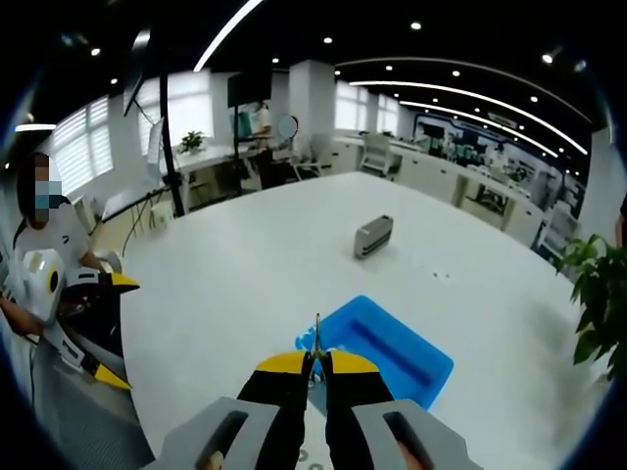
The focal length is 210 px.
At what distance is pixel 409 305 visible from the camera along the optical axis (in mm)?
335

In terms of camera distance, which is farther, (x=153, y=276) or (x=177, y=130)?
(x=177, y=130)

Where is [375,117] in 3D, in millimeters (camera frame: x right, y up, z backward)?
(1802, 4052, -5116)

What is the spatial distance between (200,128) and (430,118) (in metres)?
6.037

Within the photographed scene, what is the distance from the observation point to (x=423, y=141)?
4.281 metres

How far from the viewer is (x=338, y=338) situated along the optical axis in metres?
0.281

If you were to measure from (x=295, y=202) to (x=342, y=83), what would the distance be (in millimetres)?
5436

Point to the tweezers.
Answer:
(316,338)

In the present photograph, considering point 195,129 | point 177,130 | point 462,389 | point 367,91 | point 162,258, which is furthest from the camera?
point 367,91

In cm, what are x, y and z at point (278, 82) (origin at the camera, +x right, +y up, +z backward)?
(-81.3, 371.2, -339.6)

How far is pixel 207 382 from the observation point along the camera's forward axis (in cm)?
20.9

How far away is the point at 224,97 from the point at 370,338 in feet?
15.263

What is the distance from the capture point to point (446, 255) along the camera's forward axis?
466mm

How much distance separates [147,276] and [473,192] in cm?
484.0

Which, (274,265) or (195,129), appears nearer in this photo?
(274,265)

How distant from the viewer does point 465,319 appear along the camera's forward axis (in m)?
0.298

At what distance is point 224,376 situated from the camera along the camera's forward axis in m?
0.221

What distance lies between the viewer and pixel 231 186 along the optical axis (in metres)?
2.346
